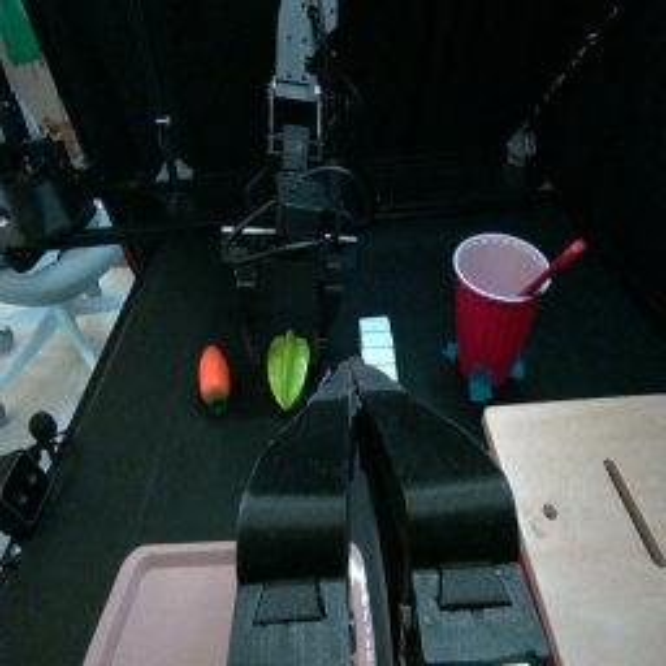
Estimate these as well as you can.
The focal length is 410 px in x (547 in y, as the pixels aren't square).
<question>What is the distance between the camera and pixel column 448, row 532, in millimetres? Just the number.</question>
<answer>55</answer>
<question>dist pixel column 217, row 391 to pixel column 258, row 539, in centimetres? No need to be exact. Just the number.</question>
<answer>42</answer>
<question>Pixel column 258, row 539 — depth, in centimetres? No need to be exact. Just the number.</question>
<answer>6</answer>
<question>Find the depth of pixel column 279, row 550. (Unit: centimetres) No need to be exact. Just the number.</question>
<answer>5</answer>
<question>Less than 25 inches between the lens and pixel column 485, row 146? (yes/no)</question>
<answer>no</answer>
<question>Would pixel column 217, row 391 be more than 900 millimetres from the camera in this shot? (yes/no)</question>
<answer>no</answer>
